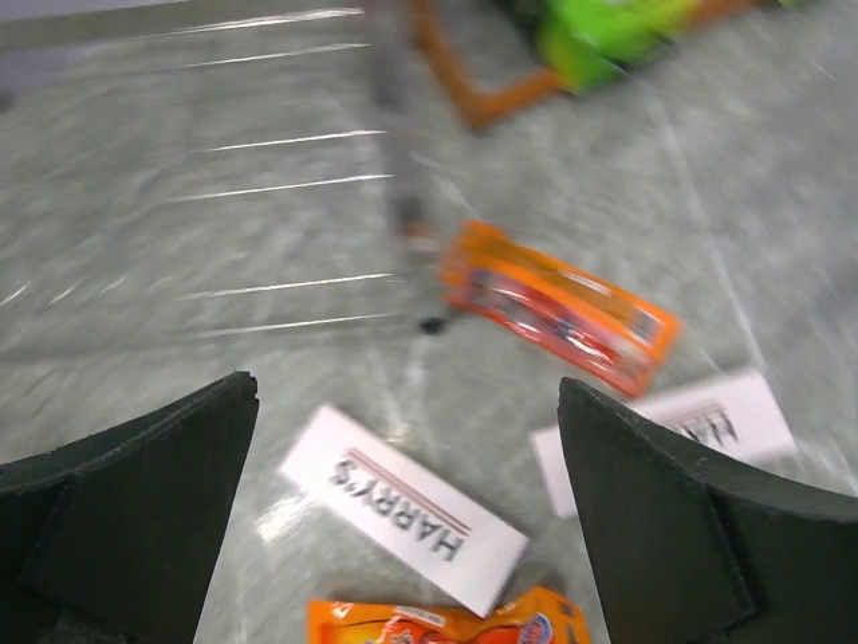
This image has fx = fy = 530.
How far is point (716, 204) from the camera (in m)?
0.43
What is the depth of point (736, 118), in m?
0.45
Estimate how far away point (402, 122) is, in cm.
23.1
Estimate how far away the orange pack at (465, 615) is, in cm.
33.4
